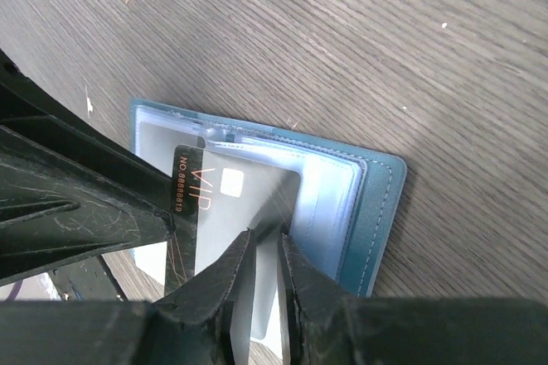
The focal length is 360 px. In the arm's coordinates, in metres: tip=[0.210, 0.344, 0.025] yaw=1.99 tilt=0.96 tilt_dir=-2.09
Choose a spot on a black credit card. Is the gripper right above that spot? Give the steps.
Black credit card: pixel (233, 192)
Going straight down, the gripper lands at: (263, 240)
Error right in the image: about -0.011 m
Error up in the image: about 0.020 m
Image right, in the arm's axes = (cos(yaw), sin(yaw)) = (cos(1.99), sin(1.99)) = (-0.407, 0.913)
Image up, in the arm's axes = (-sin(yaw), cos(yaw)) = (-0.913, -0.407)
Move = error right * image right + error up * image up = -0.011 * (-0.407, 0.913) + 0.020 * (-0.913, -0.407) = (-0.014, -0.018) m
Goal = tip + move = (0.210, 0.344) + (-0.014, -0.018) = (0.196, 0.326) m
Length of the move = sqrt((-0.014)^2 + (-0.018)^2) = 0.023 m
Lined up (within 0.02 m)? 0.023 >= 0.02, so no
